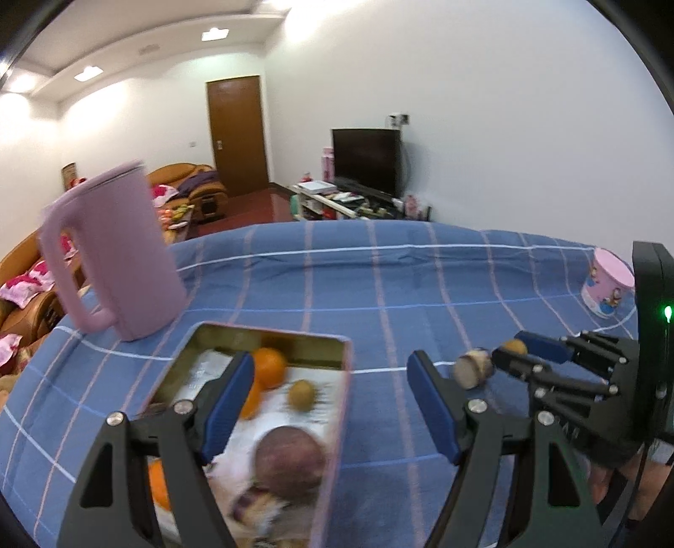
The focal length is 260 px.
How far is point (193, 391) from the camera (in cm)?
20.5
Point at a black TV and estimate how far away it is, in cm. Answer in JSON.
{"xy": [366, 154], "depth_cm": 159.7}
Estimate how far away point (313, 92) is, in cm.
211.8
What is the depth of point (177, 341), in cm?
27.0
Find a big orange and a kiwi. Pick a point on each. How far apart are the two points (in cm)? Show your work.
Big orange: at (270, 362), depth ≈ 21.0 cm
Kiwi: at (303, 393), depth ≈ 19.2 cm
Gap in the image plane ≈ 3.6 cm
Depth gap = 21.0 - 19.2 = 1.8 cm
Total distance = sqrt(gap in the image plane^2 + depth gap^2) = sqrt(3.6^2 + 1.8^2) = 4.0 cm
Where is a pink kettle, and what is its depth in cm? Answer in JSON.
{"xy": [127, 231], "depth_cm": 22.5}
